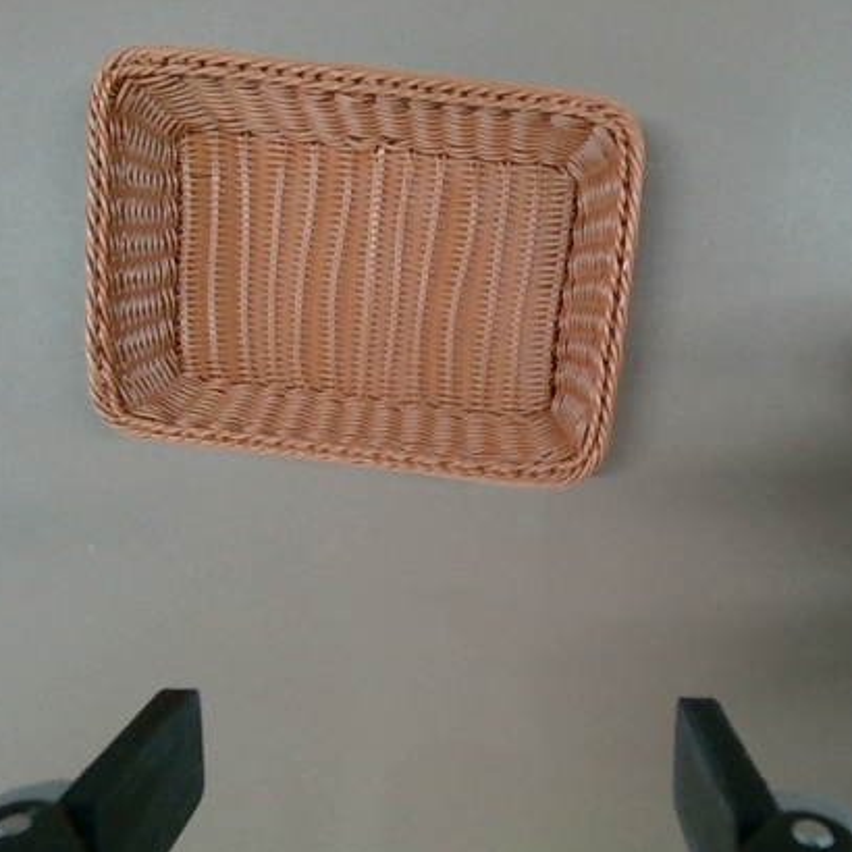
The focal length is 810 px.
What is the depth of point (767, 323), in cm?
56.9
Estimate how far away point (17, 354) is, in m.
0.589
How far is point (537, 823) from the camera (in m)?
0.652
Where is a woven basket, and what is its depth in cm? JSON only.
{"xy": [366, 267], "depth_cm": 56.5}
